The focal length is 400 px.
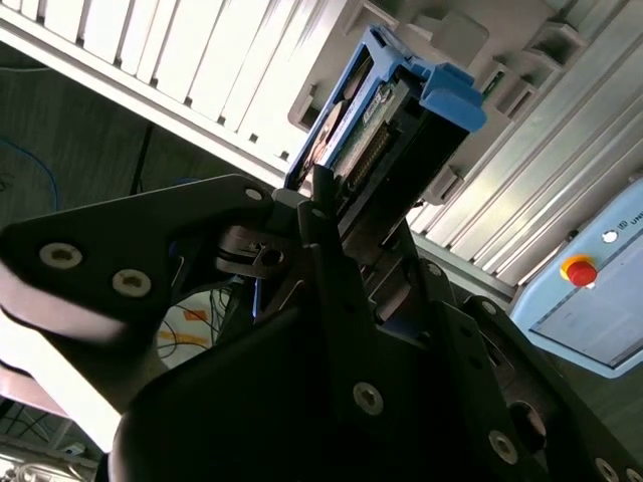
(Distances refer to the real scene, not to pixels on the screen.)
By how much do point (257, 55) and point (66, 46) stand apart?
199mm

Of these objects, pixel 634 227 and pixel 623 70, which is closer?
pixel 623 70

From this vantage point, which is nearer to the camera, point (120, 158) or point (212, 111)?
point (212, 111)

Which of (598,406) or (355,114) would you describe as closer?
(355,114)

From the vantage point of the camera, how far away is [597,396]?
1906mm

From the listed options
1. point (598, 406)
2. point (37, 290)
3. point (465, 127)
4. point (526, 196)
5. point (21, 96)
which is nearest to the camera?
point (37, 290)

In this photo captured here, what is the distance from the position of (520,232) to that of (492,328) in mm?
427

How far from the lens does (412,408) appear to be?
76 millimetres

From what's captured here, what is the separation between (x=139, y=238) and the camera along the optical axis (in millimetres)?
81

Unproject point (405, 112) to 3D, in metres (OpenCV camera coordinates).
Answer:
(0.026, -0.038, 0.121)

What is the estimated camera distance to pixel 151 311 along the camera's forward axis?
68 mm

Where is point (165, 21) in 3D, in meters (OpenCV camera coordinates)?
(-0.153, -0.215, 0.390)

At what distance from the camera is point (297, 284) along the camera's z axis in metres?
0.099

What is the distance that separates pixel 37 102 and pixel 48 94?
2.17 inches

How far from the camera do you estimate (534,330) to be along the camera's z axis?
0.523 meters

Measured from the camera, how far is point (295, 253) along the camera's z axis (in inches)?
4.56

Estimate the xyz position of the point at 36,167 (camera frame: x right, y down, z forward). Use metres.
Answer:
(-1.016, -0.256, 1.410)

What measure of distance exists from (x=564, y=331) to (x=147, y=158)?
1.290m

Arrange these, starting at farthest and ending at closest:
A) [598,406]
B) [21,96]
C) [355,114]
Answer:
1. [598,406]
2. [21,96]
3. [355,114]

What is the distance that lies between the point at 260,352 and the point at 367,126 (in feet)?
0.327

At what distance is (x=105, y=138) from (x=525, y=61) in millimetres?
1328

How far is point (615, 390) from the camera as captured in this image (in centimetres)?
187.8

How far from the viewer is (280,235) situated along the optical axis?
0.113 meters
